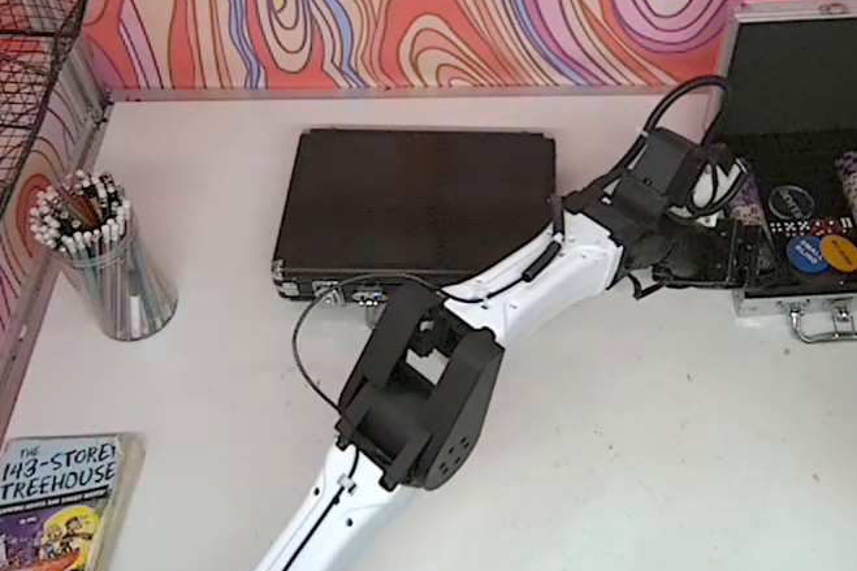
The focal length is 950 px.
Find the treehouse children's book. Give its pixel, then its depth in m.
(43, 548), 0.834 m
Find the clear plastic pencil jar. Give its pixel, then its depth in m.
(81, 213), 0.911 m
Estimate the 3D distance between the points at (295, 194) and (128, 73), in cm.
35.4
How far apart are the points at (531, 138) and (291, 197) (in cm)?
27.9
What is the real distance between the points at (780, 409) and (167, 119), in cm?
84.1
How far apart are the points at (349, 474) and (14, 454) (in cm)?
41.9
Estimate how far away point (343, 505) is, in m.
0.668
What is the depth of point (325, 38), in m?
1.199
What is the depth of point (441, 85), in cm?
125.9
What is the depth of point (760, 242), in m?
0.932
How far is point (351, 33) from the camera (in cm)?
118.8
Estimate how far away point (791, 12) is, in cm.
96.2
